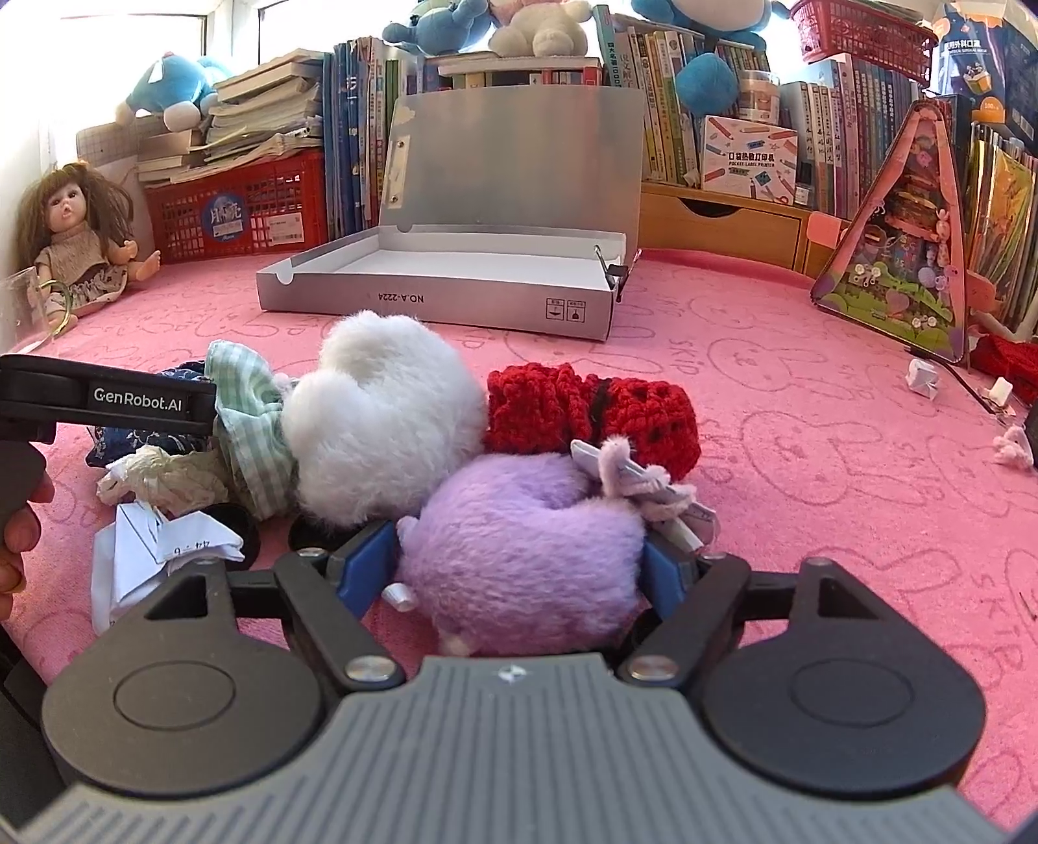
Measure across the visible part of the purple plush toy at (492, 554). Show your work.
True size ≈ 6.8 cm
Edge pixels: (400, 553), (639, 556)
Apparent size = √((639 − 400)² + (556 − 553)²) = 239 px
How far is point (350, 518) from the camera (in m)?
0.15
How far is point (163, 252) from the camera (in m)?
0.65
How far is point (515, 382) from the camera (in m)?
0.17
